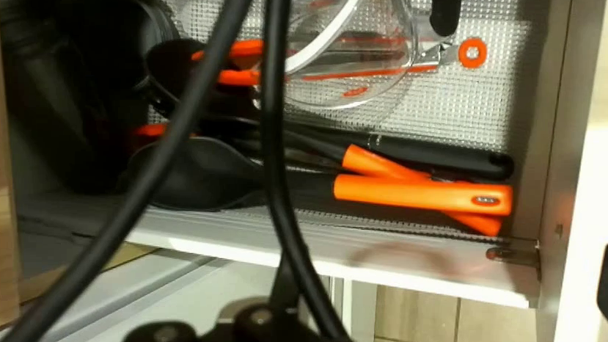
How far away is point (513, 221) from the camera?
0.43 m

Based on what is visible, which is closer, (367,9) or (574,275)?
(574,275)

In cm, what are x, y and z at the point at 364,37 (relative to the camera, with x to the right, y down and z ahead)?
(5.2, -11.3, 46.5)

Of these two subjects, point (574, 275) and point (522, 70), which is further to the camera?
point (522, 70)

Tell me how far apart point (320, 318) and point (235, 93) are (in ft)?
1.31

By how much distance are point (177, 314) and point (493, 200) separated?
26.1 cm

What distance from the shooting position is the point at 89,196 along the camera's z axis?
519 millimetres

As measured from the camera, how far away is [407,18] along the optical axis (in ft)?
1.49

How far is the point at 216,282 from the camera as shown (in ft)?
1.47

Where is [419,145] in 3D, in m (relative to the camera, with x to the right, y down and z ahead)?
(0.103, -0.022, 0.472)

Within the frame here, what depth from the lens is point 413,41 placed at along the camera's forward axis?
1.509ft

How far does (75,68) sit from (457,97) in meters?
0.33

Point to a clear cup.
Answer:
[353,81]

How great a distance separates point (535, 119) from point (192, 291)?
310 millimetres

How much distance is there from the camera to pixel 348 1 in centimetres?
38.3

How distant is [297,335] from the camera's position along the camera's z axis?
10.6cm

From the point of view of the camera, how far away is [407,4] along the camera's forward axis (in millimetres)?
451

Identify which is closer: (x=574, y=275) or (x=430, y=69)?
(x=574, y=275)
